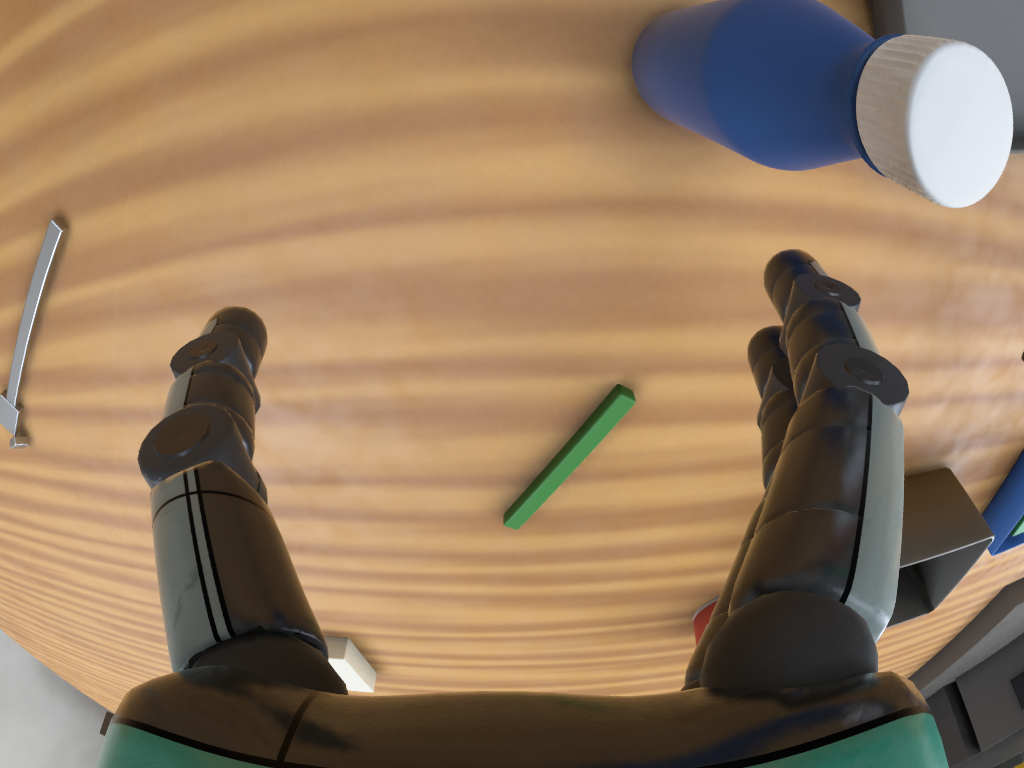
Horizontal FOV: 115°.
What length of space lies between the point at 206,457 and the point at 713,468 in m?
0.34

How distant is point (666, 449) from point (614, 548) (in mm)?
115

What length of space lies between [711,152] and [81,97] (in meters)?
0.35

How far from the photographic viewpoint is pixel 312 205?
0.769 ft

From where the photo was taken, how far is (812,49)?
8.2cm

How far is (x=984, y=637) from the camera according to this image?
0.59m

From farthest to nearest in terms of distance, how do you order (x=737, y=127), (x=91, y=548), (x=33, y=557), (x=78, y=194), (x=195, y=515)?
(x=33, y=557) > (x=91, y=548) > (x=78, y=194) > (x=737, y=127) > (x=195, y=515)

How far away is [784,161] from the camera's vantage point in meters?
0.12

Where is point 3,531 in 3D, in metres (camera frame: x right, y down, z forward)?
(-0.757, 0.220, 0.464)

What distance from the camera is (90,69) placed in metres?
0.17

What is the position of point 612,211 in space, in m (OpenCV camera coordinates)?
(0.049, -0.085, 0.238)

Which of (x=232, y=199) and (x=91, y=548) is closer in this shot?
(x=232, y=199)

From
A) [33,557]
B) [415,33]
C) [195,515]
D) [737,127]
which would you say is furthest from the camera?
[33,557]

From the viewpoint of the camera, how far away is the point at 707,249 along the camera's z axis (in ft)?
0.81

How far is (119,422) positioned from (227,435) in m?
0.36

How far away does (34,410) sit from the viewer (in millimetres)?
320

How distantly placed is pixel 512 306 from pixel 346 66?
0.491 ft

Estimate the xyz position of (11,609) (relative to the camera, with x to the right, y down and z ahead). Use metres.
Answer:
(-1.170, 0.527, 0.691)

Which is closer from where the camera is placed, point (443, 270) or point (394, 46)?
point (394, 46)

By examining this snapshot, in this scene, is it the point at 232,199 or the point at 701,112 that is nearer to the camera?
the point at 701,112

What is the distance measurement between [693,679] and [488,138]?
223 mm

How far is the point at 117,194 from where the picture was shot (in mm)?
220

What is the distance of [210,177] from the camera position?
221mm
